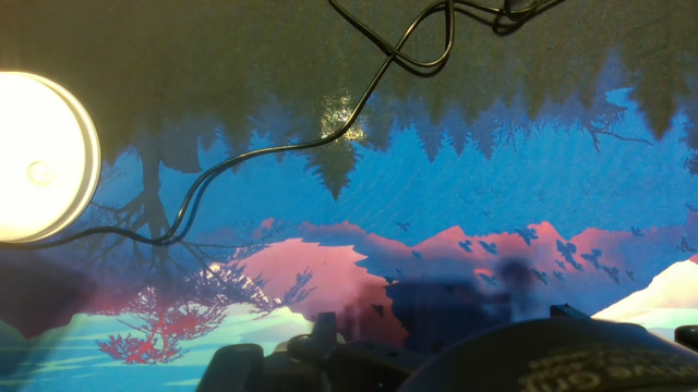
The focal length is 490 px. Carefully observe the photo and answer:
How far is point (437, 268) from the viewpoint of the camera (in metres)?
0.427

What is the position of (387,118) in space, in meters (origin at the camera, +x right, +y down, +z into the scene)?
(0.027, -0.069, 0.425)

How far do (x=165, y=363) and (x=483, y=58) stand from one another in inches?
14.97

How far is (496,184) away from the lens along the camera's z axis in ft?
1.398

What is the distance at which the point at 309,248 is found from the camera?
427 mm

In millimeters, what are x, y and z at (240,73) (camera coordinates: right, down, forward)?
(-99, -107, 424)

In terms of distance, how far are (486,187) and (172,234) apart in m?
0.267

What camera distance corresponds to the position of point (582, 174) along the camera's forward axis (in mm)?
426

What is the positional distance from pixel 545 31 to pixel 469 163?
130mm

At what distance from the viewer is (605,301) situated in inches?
16.87

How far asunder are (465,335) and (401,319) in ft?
0.186

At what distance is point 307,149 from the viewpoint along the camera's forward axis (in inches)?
16.75

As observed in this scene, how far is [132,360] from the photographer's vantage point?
0.429 metres

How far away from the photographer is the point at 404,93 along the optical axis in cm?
42.4

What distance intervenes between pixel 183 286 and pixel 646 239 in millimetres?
401

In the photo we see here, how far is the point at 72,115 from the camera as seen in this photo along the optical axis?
40.5cm

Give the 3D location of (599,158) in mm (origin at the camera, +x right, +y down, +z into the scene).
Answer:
(209, -34, 425)

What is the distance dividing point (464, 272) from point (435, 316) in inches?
1.78
